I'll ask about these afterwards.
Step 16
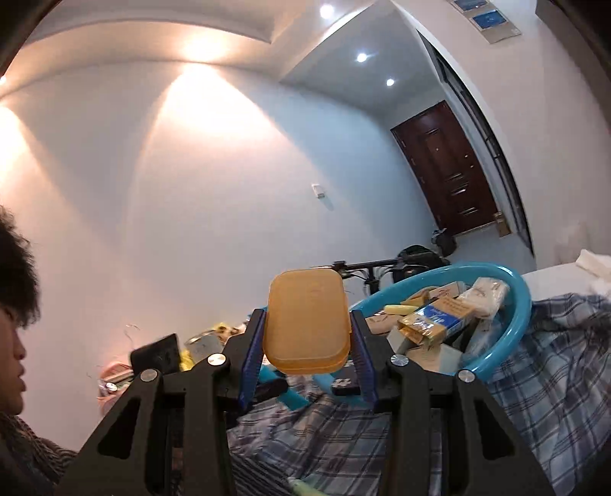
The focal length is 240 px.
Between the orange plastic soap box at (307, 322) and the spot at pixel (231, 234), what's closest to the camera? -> The orange plastic soap box at (307, 322) sits closer.
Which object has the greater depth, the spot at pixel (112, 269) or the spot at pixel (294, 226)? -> Probably the spot at pixel (294, 226).
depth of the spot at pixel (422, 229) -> About 2973 millimetres from the camera.
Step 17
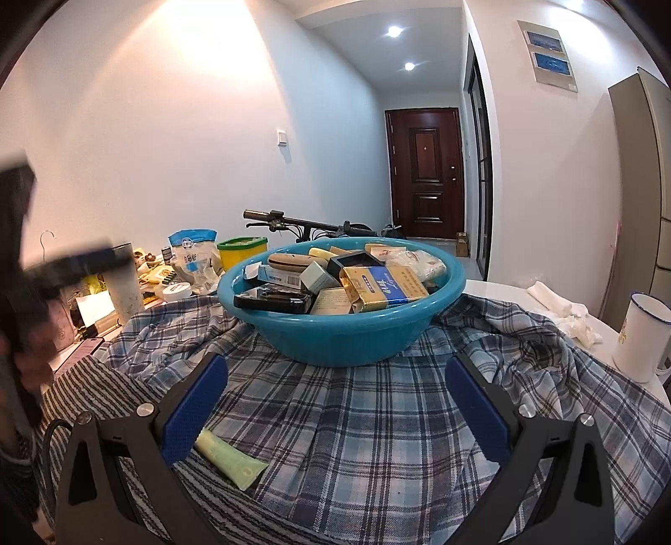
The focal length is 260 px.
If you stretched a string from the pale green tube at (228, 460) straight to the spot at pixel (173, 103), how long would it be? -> Around 1133 millimetres, point to point.
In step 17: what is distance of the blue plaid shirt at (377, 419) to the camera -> Its depth is about 218 millimetres.
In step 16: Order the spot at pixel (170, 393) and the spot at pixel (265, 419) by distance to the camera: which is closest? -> That would be the spot at pixel (170, 393).
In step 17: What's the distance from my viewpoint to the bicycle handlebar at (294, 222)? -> That's 900 millimetres.
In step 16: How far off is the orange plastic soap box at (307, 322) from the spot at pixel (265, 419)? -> 348 millimetres
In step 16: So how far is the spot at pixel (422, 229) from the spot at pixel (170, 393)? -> They're about 3396 millimetres apart.
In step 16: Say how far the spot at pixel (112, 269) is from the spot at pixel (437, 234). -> They're about 3407 millimetres apart.
